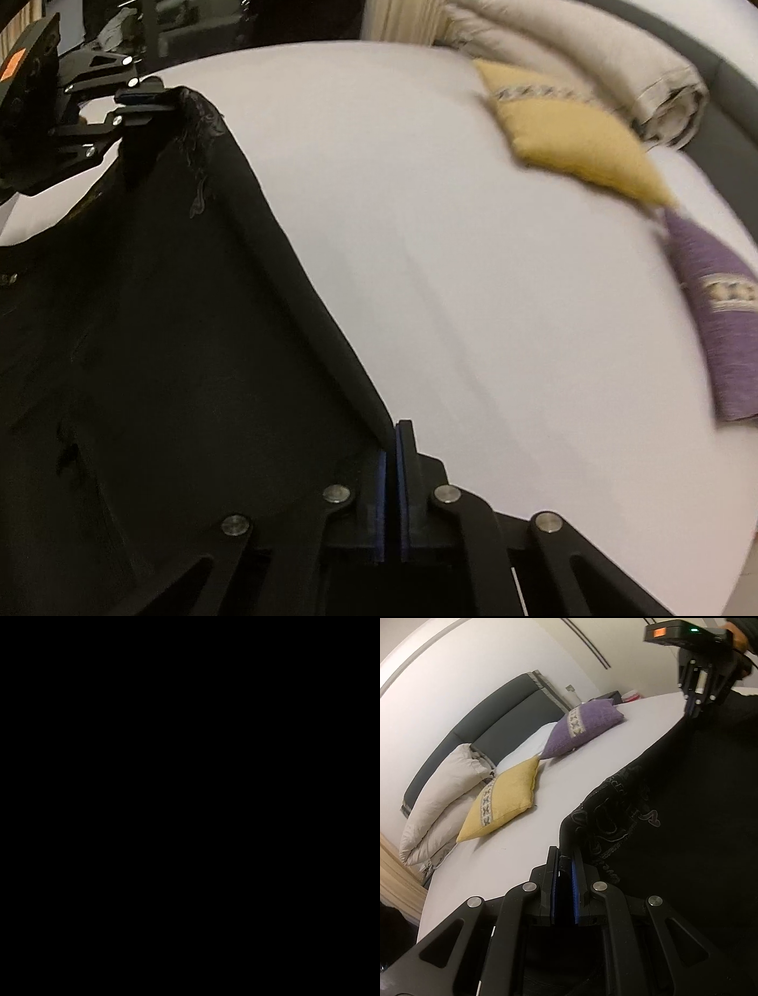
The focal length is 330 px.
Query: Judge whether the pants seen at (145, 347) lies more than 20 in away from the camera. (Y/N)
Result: N
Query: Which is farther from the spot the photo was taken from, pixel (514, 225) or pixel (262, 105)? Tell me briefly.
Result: Pixel (262, 105), by depth.
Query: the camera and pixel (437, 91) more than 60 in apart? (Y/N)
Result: N
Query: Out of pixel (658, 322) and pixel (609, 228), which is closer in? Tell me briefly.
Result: Pixel (658, 322) is the nearer one.
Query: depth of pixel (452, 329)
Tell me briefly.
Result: 13.4 in.
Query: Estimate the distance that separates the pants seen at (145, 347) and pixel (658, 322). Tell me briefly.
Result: Roughly 26.7 in in a straight line.
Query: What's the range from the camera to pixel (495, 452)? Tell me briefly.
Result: Maybe 10.6 in.
